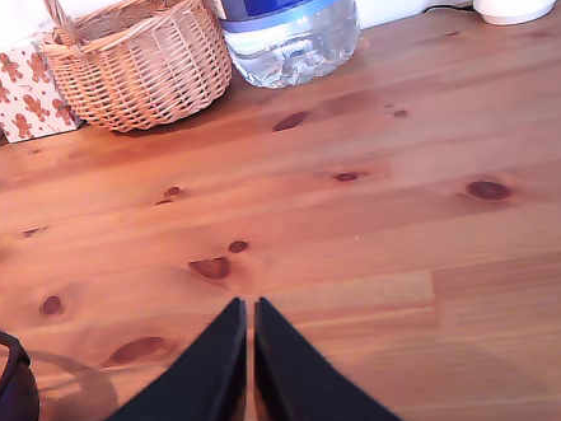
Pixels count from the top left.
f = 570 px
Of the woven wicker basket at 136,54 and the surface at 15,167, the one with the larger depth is the surface at 15,167.
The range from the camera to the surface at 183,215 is 48.9 cm.
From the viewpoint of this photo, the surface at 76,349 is 38.5 cm away.
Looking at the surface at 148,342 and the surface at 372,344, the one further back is the surface at 148,342.
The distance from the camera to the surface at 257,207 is 46.5 cm.
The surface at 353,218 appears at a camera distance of 41.8 cm.
